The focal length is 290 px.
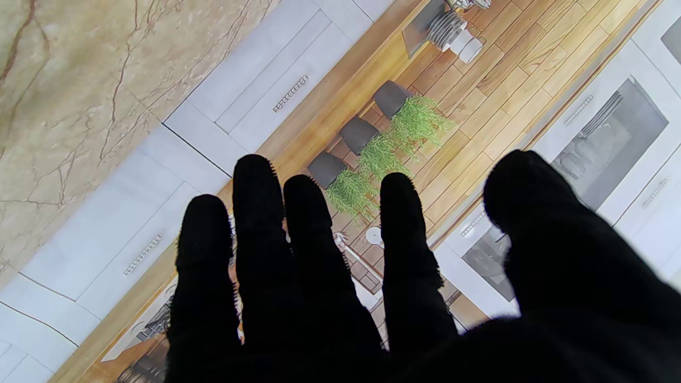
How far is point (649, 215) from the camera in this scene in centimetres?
53.7

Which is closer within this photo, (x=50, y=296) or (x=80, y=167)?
(x=80, y=167)

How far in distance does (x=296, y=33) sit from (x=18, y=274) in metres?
0.553

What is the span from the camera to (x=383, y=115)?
1.625 feet

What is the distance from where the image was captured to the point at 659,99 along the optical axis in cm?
52.9

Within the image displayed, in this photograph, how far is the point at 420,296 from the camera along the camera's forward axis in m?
0.109

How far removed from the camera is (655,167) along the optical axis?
21.04 inches

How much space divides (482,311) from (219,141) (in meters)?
0.527

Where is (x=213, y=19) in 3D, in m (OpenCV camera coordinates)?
(-0.142, -0.193, 0.324)

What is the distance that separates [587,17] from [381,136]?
1.413ft

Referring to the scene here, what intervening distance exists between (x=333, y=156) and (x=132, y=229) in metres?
0.341

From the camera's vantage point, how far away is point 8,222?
0.306 meters

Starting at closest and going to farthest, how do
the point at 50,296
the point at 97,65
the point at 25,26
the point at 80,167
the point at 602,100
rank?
the point at 25,26
the point at 97,65
the point at 80,167
the point at 50,296
the point at 602,100

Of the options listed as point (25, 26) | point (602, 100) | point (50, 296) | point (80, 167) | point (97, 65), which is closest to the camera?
point (25, 26)

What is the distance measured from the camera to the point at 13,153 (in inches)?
9.31

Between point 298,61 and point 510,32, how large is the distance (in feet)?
1.225

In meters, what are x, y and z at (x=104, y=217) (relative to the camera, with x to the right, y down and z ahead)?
(-0.360, 0.040, 0.439)

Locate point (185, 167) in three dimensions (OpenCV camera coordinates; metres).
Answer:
(-0.247, -0.037, 0.462)

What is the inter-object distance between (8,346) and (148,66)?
1.608 feet

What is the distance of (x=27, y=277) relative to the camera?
1.381 ft

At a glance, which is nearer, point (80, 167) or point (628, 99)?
point (80, 167)

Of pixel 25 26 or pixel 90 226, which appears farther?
pixel 90 226

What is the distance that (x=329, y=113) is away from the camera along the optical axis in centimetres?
49.4
